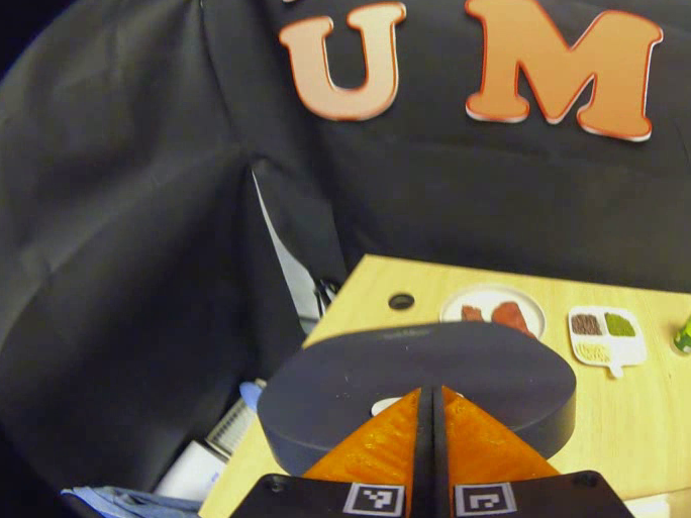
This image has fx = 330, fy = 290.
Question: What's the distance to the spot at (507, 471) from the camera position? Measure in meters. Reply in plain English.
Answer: The distance from the camera to the spot at (507, 471) is 0.066 meters.

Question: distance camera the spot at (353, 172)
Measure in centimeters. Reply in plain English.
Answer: Seen from the camera, the spot at (353, 172) lies at a depth of 78.7 centimeters.

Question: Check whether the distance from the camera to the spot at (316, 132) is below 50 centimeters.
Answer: no

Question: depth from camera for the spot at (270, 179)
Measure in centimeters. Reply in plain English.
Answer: The depth of the spot at (270, 179) is 100.3 centimeters.

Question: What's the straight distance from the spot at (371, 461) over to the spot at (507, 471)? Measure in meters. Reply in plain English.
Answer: The actual distance between the spot at (371, 461) and the spot at (507, 471) is close to 0.042 meters.

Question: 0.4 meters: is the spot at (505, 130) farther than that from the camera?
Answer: yes

